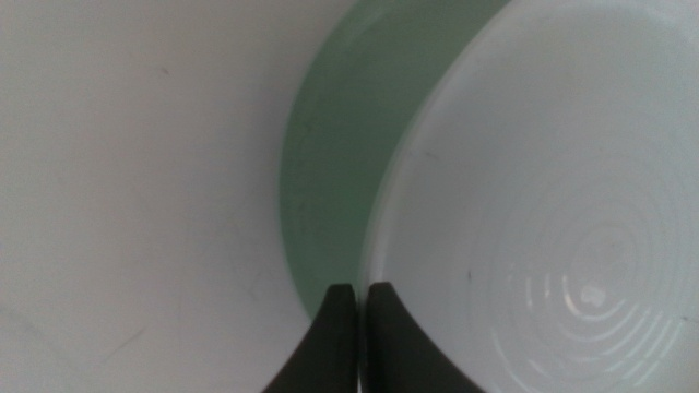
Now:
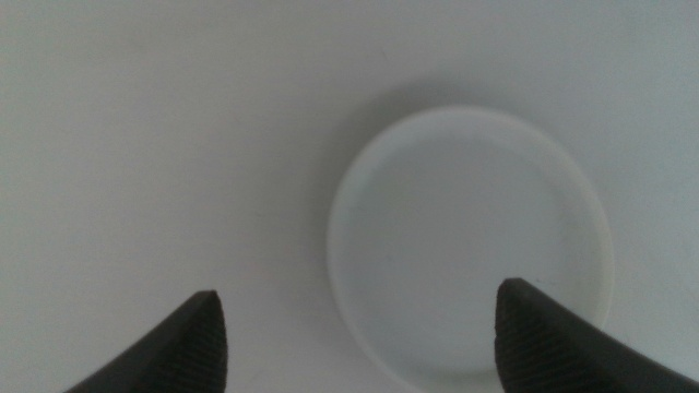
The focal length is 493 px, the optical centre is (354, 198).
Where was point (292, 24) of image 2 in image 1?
out of view
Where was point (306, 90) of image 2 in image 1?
out of view
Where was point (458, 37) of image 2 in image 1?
out of view
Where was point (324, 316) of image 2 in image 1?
[248, 240]
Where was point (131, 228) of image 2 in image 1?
out of view
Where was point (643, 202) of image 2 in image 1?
out of view
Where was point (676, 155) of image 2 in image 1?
out of view
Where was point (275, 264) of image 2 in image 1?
[165, 140]
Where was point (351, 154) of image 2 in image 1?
out of view
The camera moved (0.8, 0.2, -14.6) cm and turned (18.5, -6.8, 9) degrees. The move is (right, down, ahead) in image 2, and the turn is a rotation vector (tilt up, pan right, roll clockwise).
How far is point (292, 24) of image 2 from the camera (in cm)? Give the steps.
Same point in image 1: out of view, so can't triangulate
Depth ≈ 36.1 cm
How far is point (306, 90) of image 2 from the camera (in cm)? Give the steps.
Same point in image 1: out of view, so can't triangulate
Depth ≈ 35.1 cm
